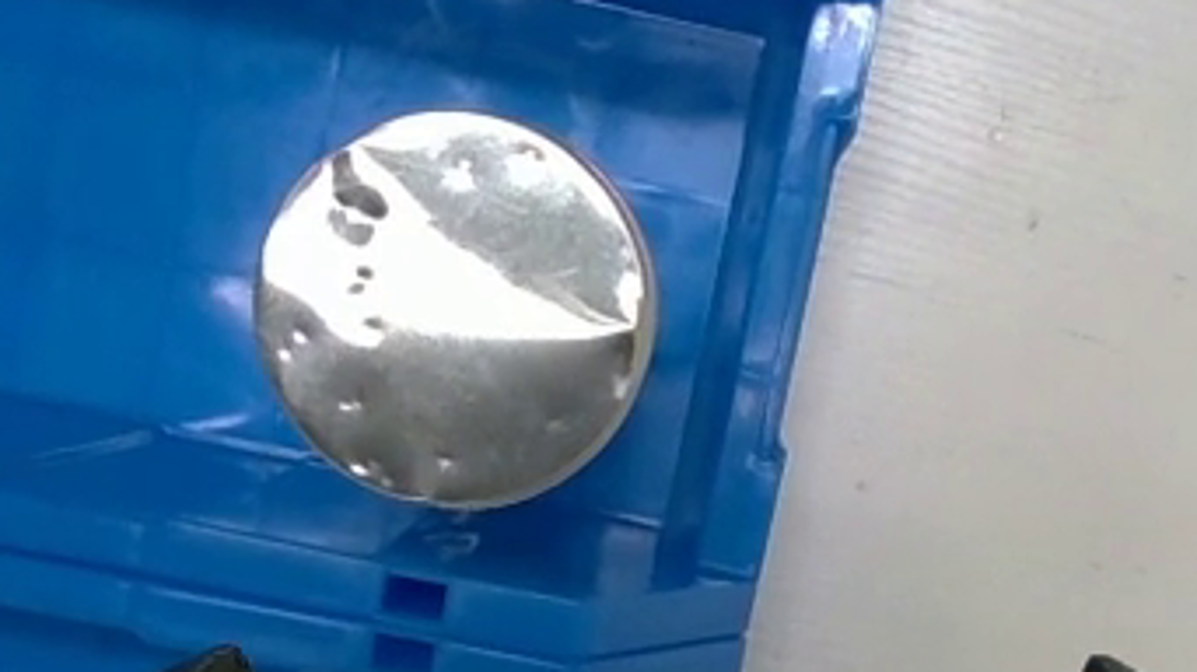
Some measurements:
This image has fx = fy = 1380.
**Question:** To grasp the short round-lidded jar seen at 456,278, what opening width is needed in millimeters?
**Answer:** 56

